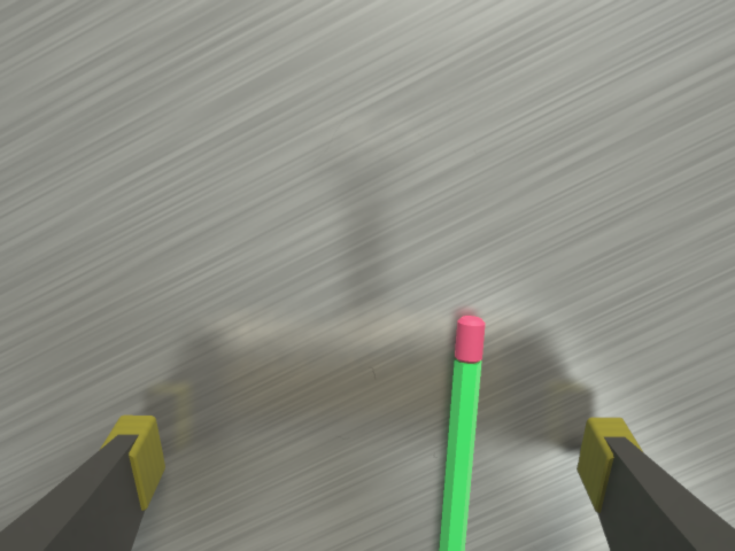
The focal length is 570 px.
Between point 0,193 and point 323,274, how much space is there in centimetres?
8.3

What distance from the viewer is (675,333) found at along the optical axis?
14.9cm

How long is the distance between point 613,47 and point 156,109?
11.1 cm

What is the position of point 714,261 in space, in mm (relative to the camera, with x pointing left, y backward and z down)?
(-89, -145, -4)

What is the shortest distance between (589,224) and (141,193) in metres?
0.11

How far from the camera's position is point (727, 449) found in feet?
0.51

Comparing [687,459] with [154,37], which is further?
[687,459]

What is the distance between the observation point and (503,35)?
5.31 inches

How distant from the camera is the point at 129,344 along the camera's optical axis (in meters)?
0.15

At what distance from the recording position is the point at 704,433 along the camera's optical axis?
6.07 inches

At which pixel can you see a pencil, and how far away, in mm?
(462,432), 147 mm

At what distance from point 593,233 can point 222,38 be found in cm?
10.3

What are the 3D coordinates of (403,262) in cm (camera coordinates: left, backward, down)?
(-0.9, -14.5, -0.3)

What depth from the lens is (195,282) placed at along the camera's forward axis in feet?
0.48

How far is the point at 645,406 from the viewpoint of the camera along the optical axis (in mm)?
153

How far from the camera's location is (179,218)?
0.14m
